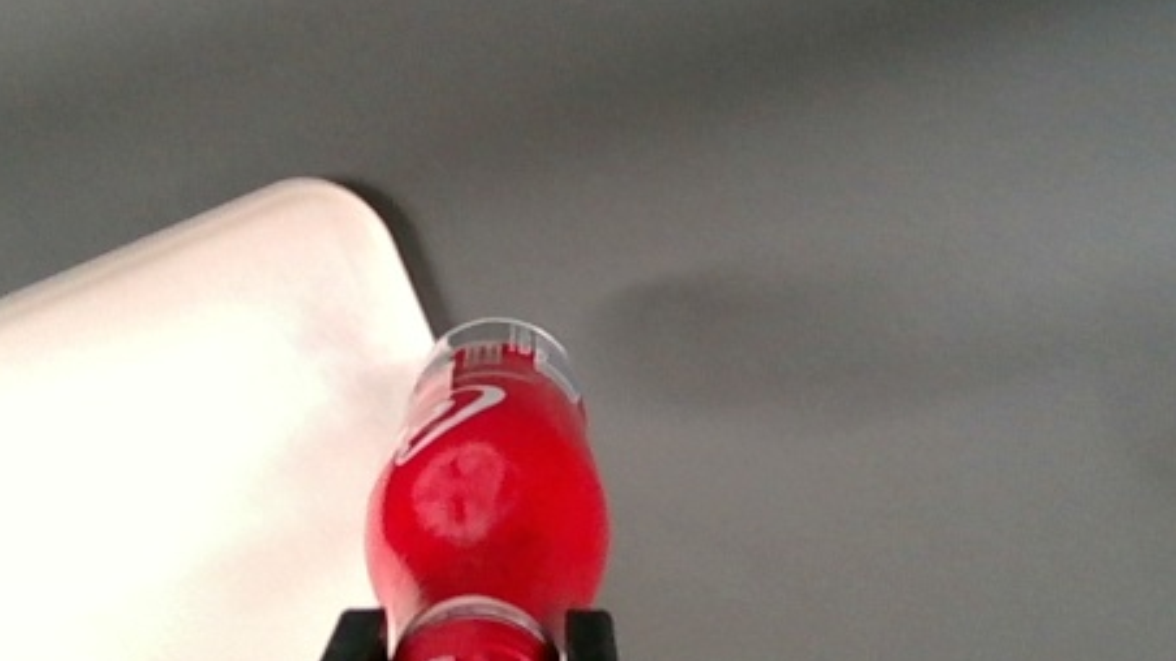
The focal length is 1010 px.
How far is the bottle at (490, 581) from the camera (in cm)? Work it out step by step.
Actual span ≈ 4.0 cm
Endpoints: (373, 581), (599, 581)
Span in pixels = 599 − 373 = 226 px
Distance = focal length × actual span ÷ span in pixels = 1010 × 4.0 ÷ 226 = 17.9 cm
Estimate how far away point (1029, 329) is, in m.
0.388
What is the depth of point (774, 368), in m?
0.396
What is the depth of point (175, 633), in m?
0.423
